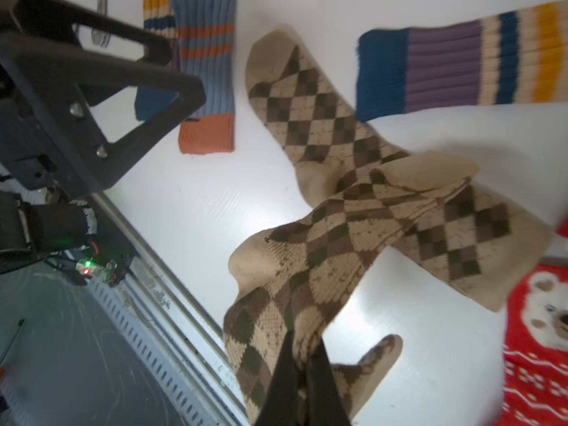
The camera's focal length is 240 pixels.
(1) From this vantage point, how far off is the spot at pixel <411, 94>? Round it.
Solution: 20 centimetres.
(2) What's the range from the camera to the spot at pixel <395, 94>? Round it.
Solution: 21 centimetres.
(3) Measured from the camera, is the spot at pixel <226, 103> farther than the spot at pixel <513, 136>?
Solution: Yep.
(4) When you look at this picture and think about how far things are from the camera, which would you say is nearer, the spot at pixel <213, 42> or the spot at pixel <519, 403>?
Solution: The spot at pixel <519, 403>.
(5) Give me the depth of the spot at pixel <205, 149>. Round it.
Solution: 29 centimetres.
